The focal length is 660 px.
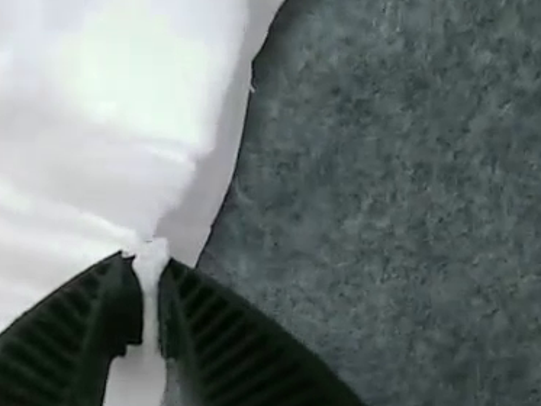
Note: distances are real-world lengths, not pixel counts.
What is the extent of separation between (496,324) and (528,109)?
63 mm

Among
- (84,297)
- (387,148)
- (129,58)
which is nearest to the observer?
(84,297)

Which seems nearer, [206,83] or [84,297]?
[84,297]

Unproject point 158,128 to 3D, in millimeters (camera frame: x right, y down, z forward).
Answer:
(-27, -18, 159)

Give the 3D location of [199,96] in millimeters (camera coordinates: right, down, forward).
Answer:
(-17, -26, 160)

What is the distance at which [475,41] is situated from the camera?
0.18 m

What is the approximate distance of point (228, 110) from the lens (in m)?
0.16

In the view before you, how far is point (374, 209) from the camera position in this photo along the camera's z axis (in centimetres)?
18.7

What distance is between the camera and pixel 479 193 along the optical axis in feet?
0.63

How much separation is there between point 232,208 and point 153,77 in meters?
0.04

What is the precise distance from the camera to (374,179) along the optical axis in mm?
185

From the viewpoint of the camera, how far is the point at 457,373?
8.09 inches

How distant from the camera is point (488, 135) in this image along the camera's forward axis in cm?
18.8

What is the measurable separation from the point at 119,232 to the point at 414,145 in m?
0.08

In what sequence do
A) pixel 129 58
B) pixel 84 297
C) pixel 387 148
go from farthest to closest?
pixel 387 148 → pixel 129 58 → pixel 84 297

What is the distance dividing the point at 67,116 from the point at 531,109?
124 mm

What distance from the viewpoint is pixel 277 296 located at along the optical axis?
0.617ft

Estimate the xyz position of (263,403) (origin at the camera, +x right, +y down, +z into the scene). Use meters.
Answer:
(-0.001, 0.028, 0.093)

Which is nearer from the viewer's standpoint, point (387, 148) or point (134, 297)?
point (134, 297)

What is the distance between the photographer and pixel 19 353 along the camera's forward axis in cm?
9.8

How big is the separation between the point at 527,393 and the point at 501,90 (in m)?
0.09

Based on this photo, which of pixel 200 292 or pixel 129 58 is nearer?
pixel 200 292
